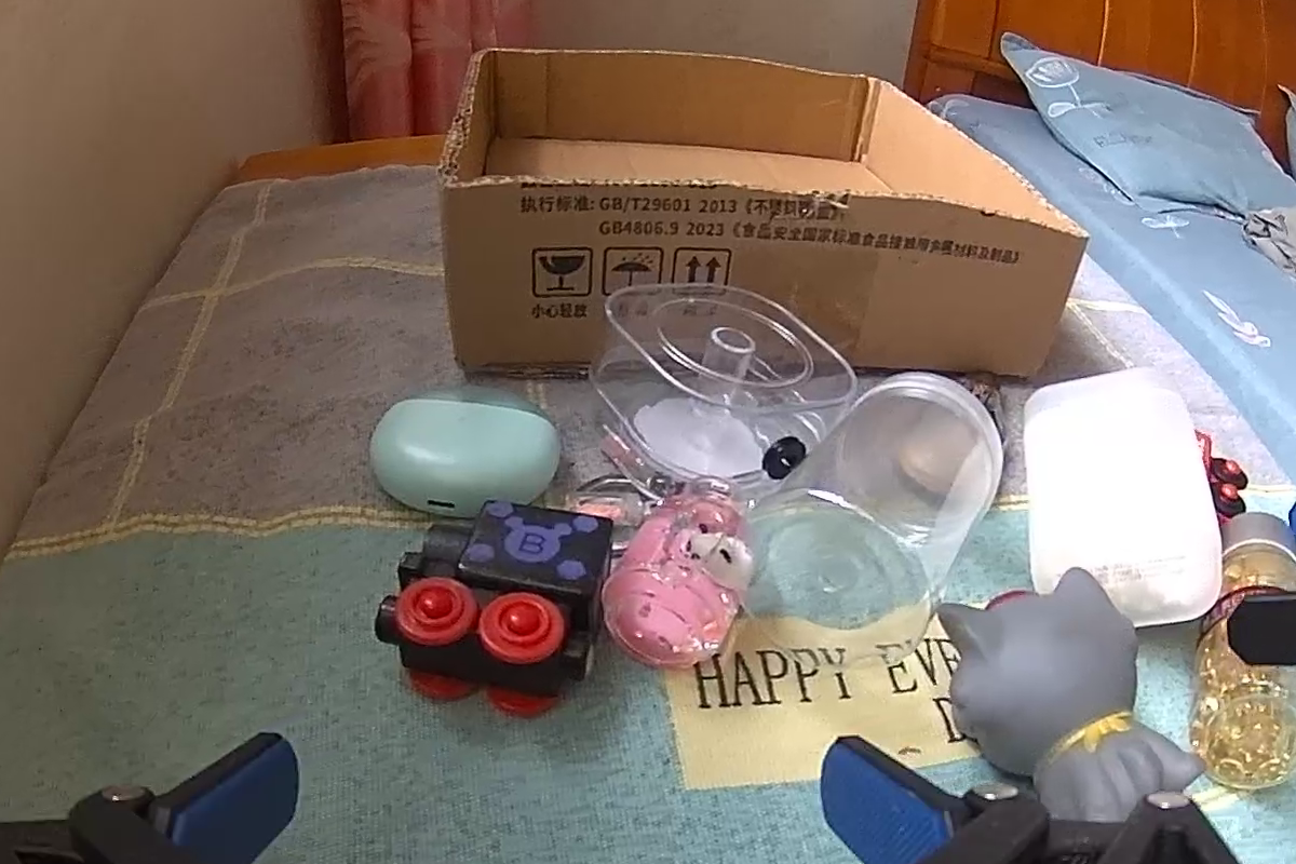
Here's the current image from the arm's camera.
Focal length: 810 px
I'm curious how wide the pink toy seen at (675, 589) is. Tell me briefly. About 0.033m.
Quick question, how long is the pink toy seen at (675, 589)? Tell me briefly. I'd say 0.051m.
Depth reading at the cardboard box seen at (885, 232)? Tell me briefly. Maybe 0.256m.
